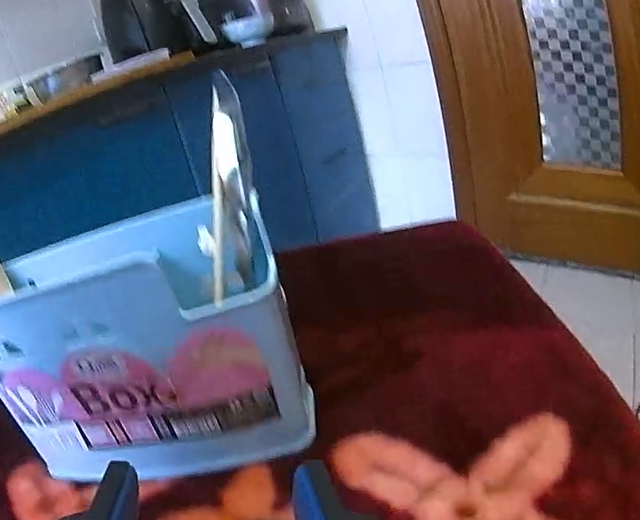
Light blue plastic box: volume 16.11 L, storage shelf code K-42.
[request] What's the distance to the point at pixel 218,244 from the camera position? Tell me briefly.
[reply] Its depth is about 0.260 meters.
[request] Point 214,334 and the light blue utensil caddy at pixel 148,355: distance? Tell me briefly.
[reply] It's about 0.036 meters.
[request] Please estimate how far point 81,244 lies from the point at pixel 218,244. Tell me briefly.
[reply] Looks like 0.093 meters.
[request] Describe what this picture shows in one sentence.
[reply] A light blue plastic box with a pink label and a few upright utensils in it sits on a dark red floral cloth, with blue cabinets and a wooden door behind it.
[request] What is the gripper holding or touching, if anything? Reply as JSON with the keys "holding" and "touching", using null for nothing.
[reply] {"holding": null, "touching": null}
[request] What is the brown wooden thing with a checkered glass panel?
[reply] A door
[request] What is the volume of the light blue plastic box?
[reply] The light blue plastic box has a volume of 16.11 L.
